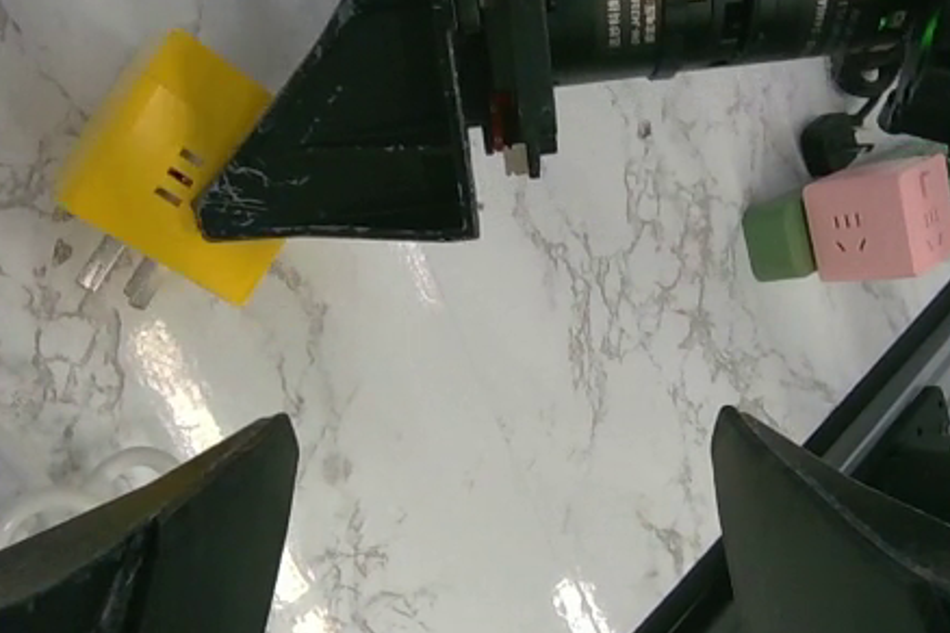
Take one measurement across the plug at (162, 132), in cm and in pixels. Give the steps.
Physical span: about 6.0 cm
Endpoints: (156, 48), (173, 270)
Apparent span = sqrt((173 - 156)^2 + (270 - 48)^2) = 223 px
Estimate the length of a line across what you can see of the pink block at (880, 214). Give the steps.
Physical span: about 6.3 cm
Endpoints: (872, 165), (892, 278)
Apparent span = sqrt((892 - 872)^2 + (278 - 165)^2) = 115 px
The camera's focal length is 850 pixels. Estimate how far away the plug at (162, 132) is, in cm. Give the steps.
Distance = focal length * physical span / apparent span = 850 * 6.0 / 223 = 22.9 cm
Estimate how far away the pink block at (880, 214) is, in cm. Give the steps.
Distance = focal length * physical span / apparent span = 850 * 6.3 / 115 = 46.6 cm
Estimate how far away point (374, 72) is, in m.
0.208
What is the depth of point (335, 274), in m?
0.337
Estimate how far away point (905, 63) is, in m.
0.226
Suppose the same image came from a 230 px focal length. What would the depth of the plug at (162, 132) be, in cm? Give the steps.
Distance = focal length * physical span / apparent span = 230 * 6.0 / 223 = 6.2 cm
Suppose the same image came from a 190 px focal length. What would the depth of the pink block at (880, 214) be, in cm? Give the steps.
Distance = focal length * physical span / apparent span = 190 * 6.3 / 115 = 10.4 cm
